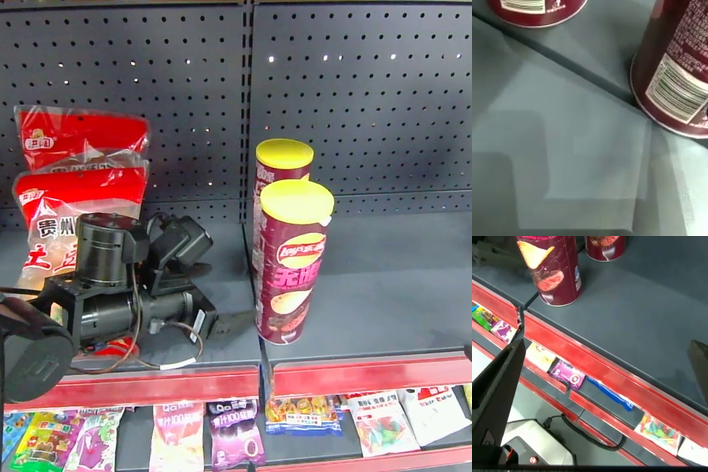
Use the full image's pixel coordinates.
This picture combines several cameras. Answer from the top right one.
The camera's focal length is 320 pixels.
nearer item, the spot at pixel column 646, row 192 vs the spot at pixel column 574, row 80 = spot at pixel column 646, row 192
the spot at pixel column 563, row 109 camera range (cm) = 17.0
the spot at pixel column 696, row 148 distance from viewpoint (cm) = 16.5
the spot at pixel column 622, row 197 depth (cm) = 15.2
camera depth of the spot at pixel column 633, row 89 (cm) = 17.3
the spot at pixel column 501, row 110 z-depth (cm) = 16.7
